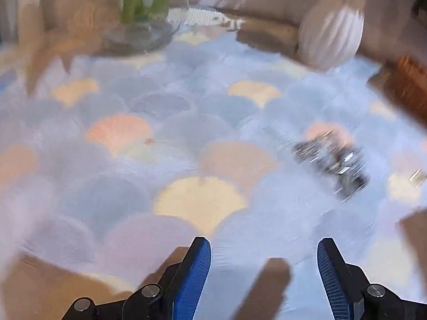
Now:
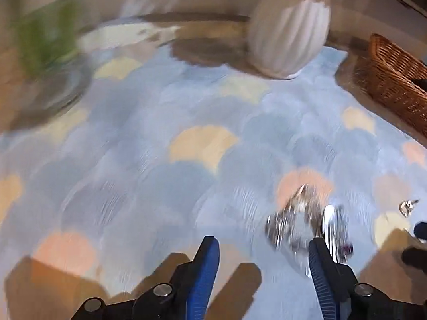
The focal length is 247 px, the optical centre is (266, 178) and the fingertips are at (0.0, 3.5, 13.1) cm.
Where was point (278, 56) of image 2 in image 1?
[320, 51]
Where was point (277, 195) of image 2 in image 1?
[308, 131]
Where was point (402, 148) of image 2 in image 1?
[419, 140]
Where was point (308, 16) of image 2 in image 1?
[345, 21]
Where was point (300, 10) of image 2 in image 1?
[339, 16]
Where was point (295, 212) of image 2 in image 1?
[320, 144]
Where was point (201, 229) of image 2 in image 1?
[243, 135]
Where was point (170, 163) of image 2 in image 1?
[227, 95]
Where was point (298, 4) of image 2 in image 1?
[338, 11]
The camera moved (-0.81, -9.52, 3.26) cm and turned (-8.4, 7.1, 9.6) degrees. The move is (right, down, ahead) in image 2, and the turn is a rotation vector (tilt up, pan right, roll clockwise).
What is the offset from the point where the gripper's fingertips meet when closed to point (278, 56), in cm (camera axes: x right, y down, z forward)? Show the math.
Same point in image 1: (320, 51)
Lens distortion: too large to triangulate
Depth ≈ 25.3 cm
Right of the camera ≈ 1.4 cm
Down from the camera ≈ -13.7 cm
Offset = (right, down, depth) − fingertips = (1.4, -13.7, 25.3) − (0.0, 3.5, 13.1) = (1.4, -17.2, 12.2) cm
Is that point where the fingertips would close? no
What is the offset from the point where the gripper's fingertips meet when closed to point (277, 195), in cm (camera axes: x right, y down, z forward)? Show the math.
Same point in image 1: (308, 131)
Lens distortion: small
Without the rotation = (308, 131) rotated by (8.4, -7.1, -9.6) degrees = (266, 89)
Parallax in y = 89 − 195 = -106 px
Pixels from centre = 89 − 178 = -89 px
Depth = (focal length × move down − pixels from centre × move ahead) ÷ parallax = (247 × (-9.52) − (-89) × 3.26) ÷ (-106) = (-2351.44 − (-290.14)) ÷ (-106) = -2061.3 ÷ (-106) = 19.4 cm
Right of the camera = (x − centre x) × depth ÷ focal length = (277 − 266) × 19.4 ÷ 247 = 0.9 cm
Down from the camera = (y − centre y) × depth ÷ focal length = (195 − 178) × 19.4 ÷ 247 = 1.3 cm
Offset = (right, down, depth) − fingertips = (0.9, 1.3, 19.4) − (0.0, 3.5, 13.1) = (0.9, -2.2, 6.3) cm
Is that point where the fingertips would close? no
